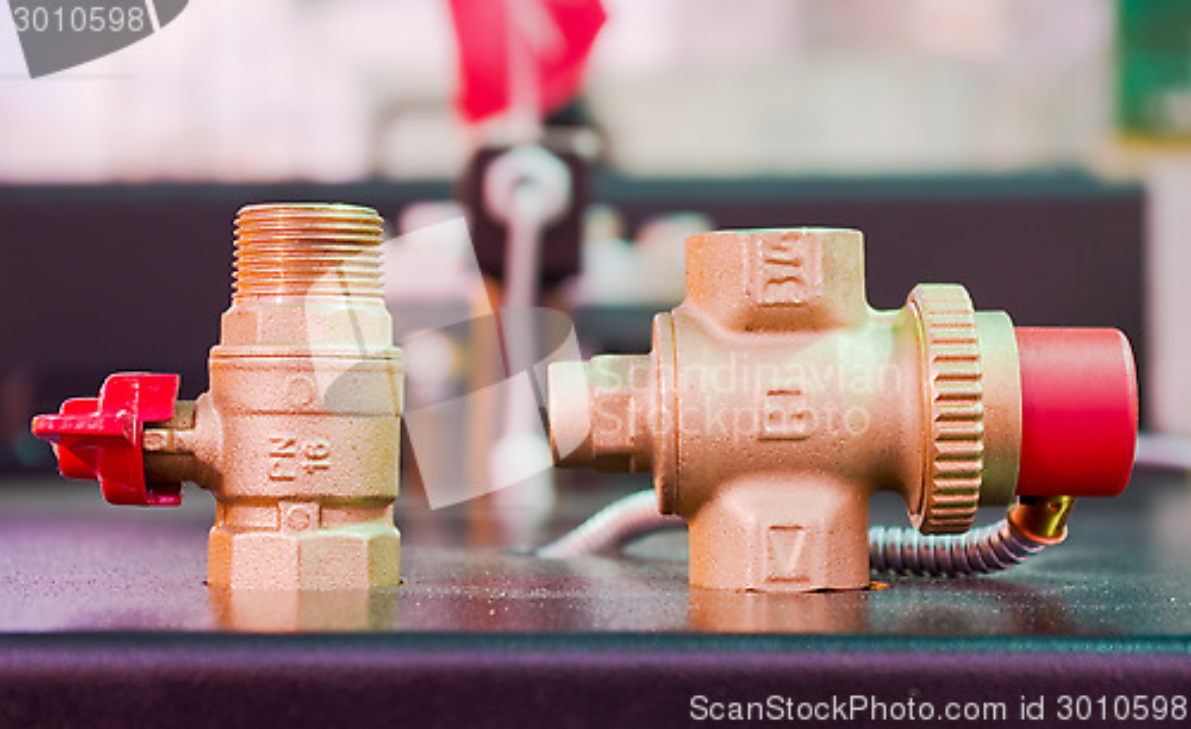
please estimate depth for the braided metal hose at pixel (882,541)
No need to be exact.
0.40 meters.
